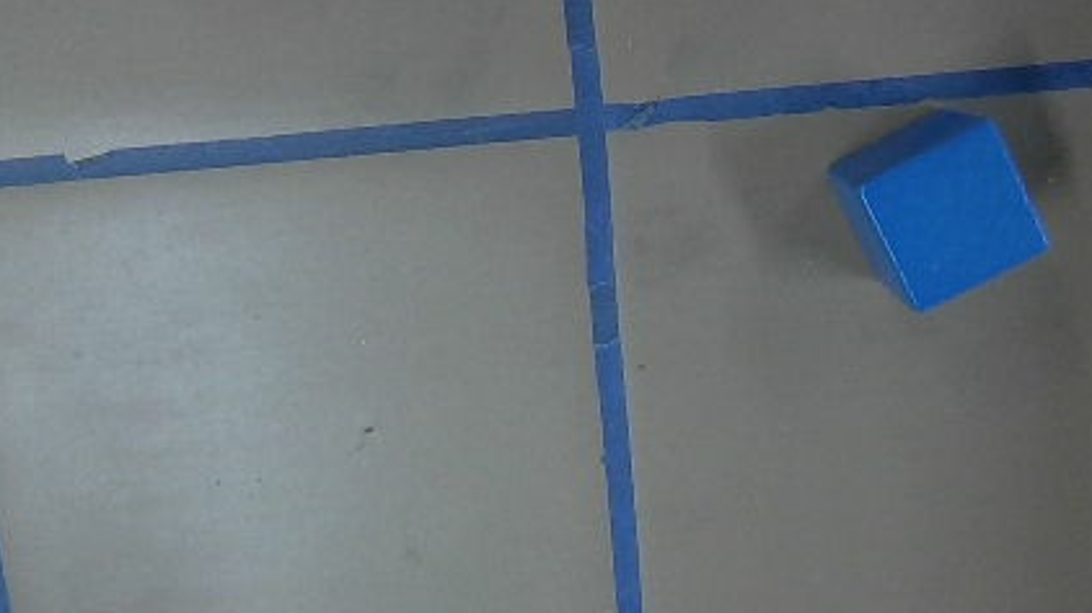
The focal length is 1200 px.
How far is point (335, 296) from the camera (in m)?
0.447
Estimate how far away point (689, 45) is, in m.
0.430
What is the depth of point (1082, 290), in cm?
44.9
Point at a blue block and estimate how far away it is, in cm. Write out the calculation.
Position in the image: (938, 203)
Edges: (901, 130), (978, 283)
Size in pixels = sqrt((978 - 901)^2 + (283 - 130)^2) = 171 px
Physical size ≈ 5.9 cm
Distance from the camera = focal length * physical size / size in pixels = 1200 * 5.9 / 171 = 41.4 cm
